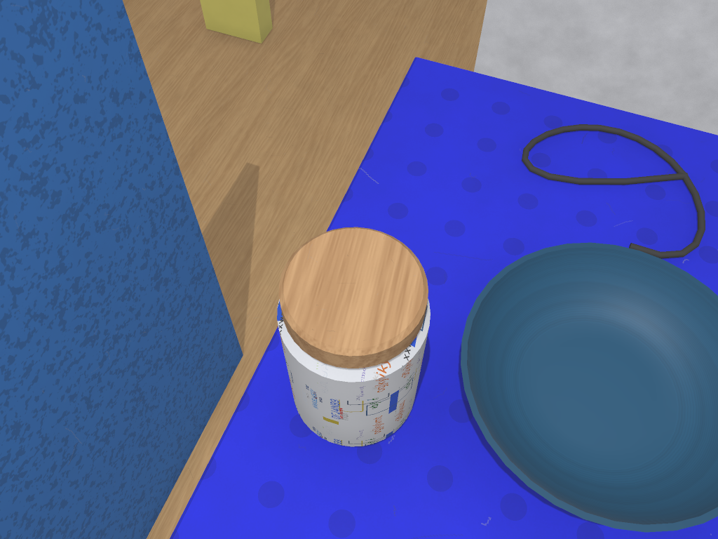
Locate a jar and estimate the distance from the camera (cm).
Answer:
(353, 333), 24.0 cm

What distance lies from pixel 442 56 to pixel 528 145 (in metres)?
1.227

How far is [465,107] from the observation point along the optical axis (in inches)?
17.68

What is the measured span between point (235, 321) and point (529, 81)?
644 mm

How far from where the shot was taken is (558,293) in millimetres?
357

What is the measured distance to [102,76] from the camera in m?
0.564

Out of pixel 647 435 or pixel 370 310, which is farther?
pixel 647 435

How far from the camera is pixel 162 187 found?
71.6cm

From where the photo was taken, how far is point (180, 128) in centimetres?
144.4

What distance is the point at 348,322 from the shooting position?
24.2 cm

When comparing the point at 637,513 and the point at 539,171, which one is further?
the point at 539,171

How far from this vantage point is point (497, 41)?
2.833ft

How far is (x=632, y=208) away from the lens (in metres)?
0.403

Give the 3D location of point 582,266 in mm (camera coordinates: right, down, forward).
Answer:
(120, -2, 355)

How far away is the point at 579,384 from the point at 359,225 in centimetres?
15.3

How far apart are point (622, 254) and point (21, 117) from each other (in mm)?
430

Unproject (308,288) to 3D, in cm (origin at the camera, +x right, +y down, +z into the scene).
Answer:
(-1.9, 0.7, 25.0)

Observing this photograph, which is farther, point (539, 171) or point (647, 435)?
point (539, 171)
